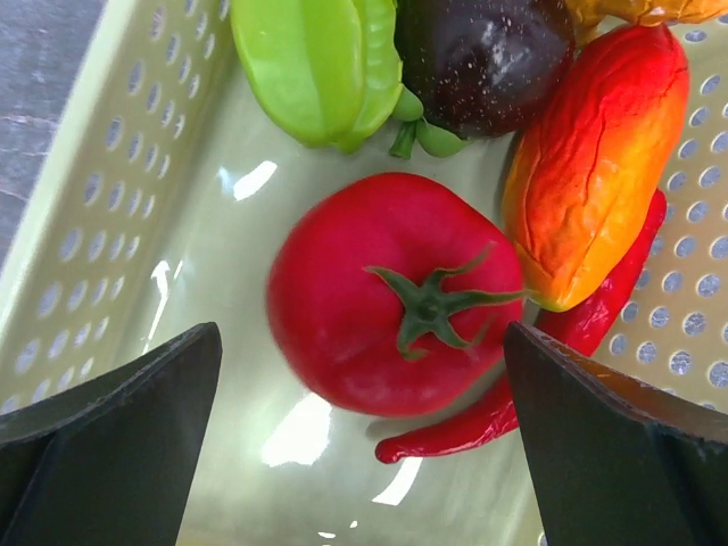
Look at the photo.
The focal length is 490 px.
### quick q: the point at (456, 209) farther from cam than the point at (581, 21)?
no

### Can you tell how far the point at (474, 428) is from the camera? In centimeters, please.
19.7

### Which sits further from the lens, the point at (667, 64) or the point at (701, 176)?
point at (701, 176)

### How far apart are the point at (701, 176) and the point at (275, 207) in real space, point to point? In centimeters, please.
17.0

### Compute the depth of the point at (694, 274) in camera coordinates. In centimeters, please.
18.1

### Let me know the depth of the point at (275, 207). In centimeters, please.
19.5

